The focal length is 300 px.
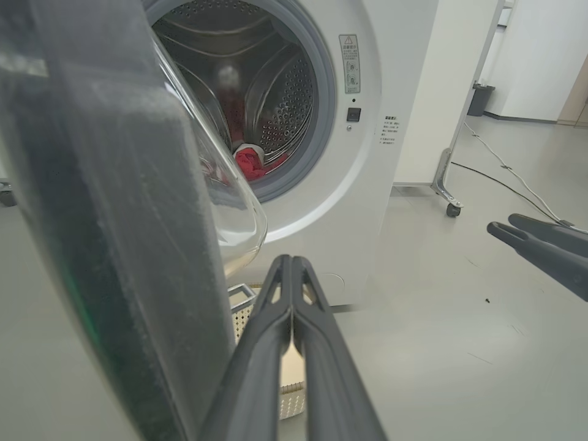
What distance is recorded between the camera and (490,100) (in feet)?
9.183

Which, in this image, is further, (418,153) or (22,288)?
(418,153)

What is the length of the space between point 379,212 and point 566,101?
361.3 cm

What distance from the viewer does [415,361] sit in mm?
591

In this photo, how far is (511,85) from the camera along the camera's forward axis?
8.787 feet

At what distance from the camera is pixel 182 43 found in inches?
24.91

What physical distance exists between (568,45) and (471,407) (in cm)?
349.8

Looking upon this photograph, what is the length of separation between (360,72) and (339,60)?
3.6cm

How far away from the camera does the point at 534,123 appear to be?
2.779 meters

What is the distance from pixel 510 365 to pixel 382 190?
468 mm

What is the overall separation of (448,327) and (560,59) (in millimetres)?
3316

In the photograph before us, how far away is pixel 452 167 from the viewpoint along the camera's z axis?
1579 millimetres

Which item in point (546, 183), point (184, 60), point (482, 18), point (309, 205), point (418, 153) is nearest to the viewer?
point (309, 205)

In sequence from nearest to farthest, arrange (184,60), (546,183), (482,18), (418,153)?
1. (184,60)
2. (482,18)
3. (418,153)
4. (546,183)

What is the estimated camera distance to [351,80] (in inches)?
16.44

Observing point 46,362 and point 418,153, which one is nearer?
point 46,362

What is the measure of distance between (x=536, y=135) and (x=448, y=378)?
8.740 feet

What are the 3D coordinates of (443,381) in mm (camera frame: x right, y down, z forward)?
(283, 307, 558)

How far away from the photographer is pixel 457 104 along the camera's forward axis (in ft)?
3.371

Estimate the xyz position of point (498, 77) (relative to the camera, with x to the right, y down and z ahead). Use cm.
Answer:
(190.0, -133.0, 266.6)

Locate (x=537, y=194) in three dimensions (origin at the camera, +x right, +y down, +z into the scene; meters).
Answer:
(1.159, -0.123, 1.376)

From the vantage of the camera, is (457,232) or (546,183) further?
(546,183)

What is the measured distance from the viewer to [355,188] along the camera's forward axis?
49.9 centimetres
